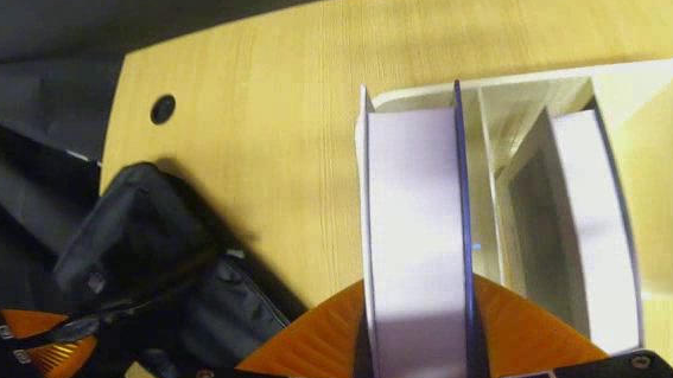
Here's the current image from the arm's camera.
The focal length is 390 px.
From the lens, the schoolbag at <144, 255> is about 16.1in away.
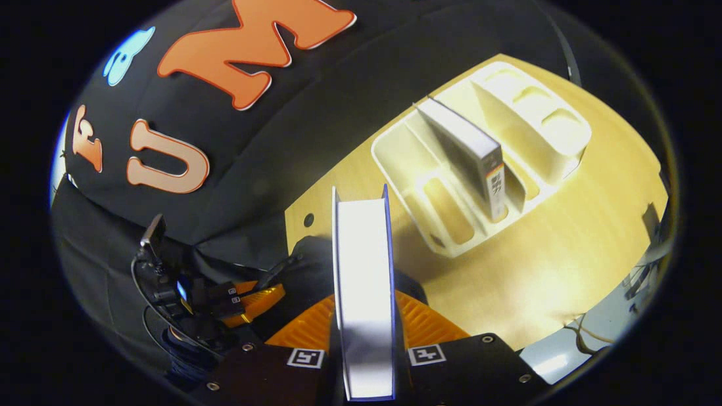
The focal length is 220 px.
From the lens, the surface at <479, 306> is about 11.7in away.
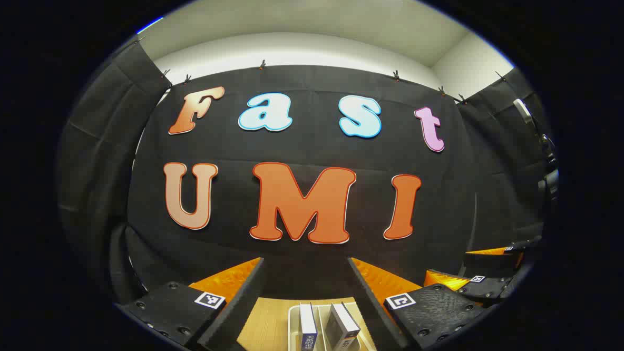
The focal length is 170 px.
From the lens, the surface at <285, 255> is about 22.3in away.
